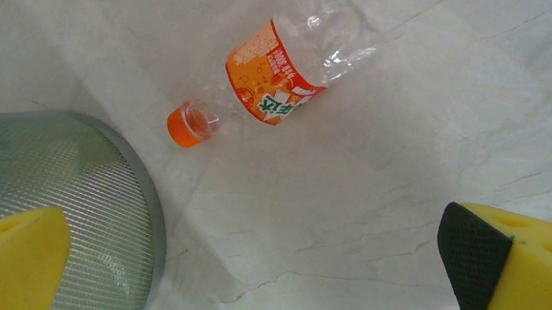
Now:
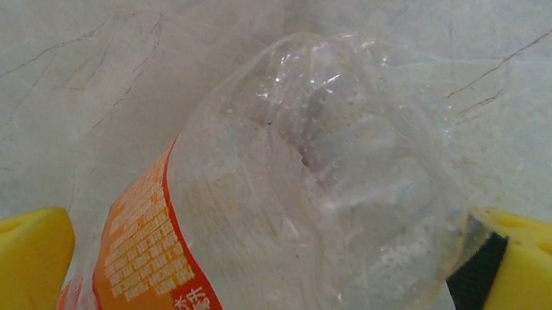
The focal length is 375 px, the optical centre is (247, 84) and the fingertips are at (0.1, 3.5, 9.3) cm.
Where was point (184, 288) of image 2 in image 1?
[272, 50]
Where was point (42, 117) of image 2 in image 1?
[190, 25]
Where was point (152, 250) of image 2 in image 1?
[261, 42]
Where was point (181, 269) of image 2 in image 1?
[273, 44]
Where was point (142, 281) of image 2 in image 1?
[253, 54]
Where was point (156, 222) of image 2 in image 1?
[265, 32]
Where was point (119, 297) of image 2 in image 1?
[240, 64]
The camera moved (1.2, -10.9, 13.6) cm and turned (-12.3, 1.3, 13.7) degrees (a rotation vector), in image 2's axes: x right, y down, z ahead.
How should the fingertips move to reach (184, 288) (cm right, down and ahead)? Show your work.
Match in image 1: (272, 50)
Lens distortion: small
Corrected for the turn = (272, 50) rotated by (12.3, -1.3, -13.7) degrees = (245, -37)
Disparity in y = -37 - 288 = -325 px
Pixels from centre = -37 - 84 = -121 px
Depth = (focal length * move down - pixels from centre * move ahead) / disparity = (375 * (-10.9) - (-121) * 13.6) / (-325) = (-4087.5 - (-1645.6)) / (-325) = -2441.9 / (-325) = 7.5 cm
Right of the camera = (x - centre x) * depth / focal length = (184 - 247) * 7.5 / 375 = -1.3 cm
Down from the camera = (y - centre y) * depth / focal length = (288 - 84) * 7.5 / 375 = 4.1 cm
Offset = (right, down, depth) - fingertips = (-1.3, 4.1, 7.5) - (0.1, 3.5, 9.3) = (-1.4, 0.6, -1.8) cm
Between the fingers? yes
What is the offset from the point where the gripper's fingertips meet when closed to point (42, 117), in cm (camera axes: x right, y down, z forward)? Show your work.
Match in image 1: (190, 25)
Lens distortion: small
Corrected for the turn = (190, 25) rotated by (12.3, -1.3, -13.7) degrees = (155, -44)
Disparity in y = -44 - 117 = -161 px
Pixels from centre = -44 - 84 = -128 px
Depth = (focal length * move down - pixels from centre * move ahead) / disparity = (375 * (-10.9) - (-128) * 13.6) / (-161) = (-4087.5 - (-1740.8)) / (-161) = -2346.7 / (-161) = 14.6 cm
Right of the camera = (x - centre x) * depth / focal length = (42 - 247) * 14.6 / 375 = -8.0 cm
Down from the camera = (y - centre y) * depth / focal length = (117 - 84) * 14.6 / 375 = 1.3 cm
Offset = (right, down, depth) - fingertips = (-8.0, 1.3, 14.6) - (0.1, 3.5, 9.3) = (-8.1, -2.2, 5.3) cm
Between the fingers? no
